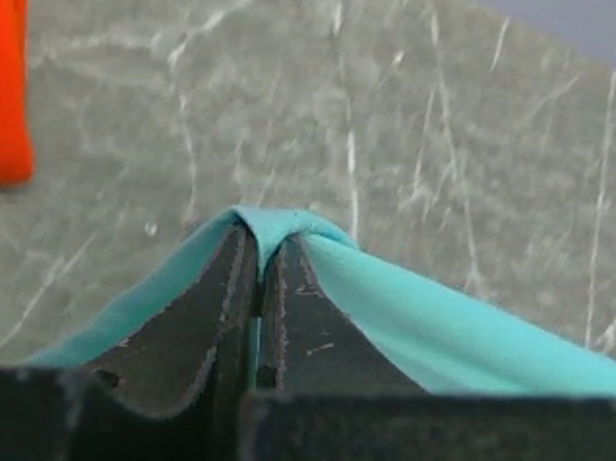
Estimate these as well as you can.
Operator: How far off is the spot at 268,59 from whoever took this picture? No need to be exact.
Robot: Depth: 52cm.
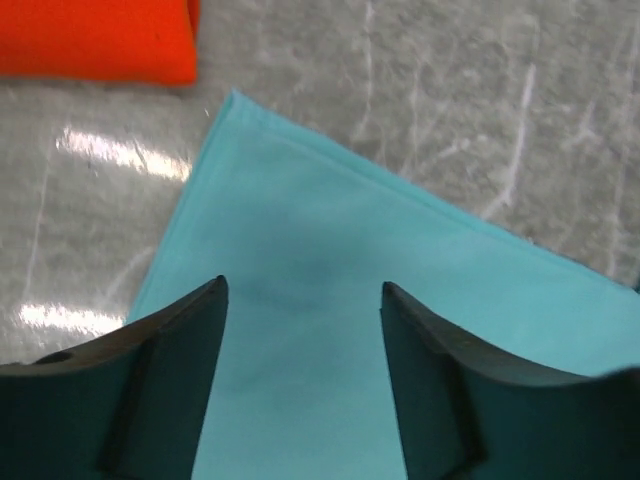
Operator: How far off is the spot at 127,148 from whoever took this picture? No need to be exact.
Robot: Depth: 21cm.
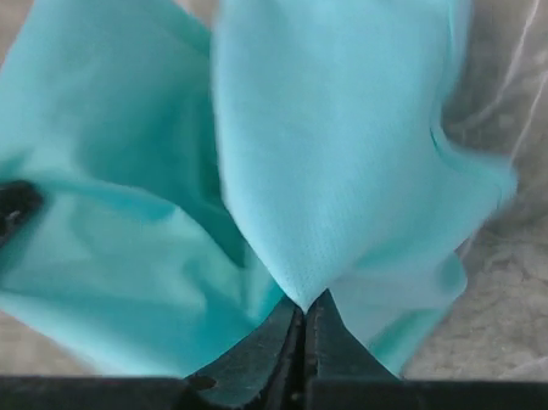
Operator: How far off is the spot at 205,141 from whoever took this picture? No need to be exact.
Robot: Depth: 26cm.
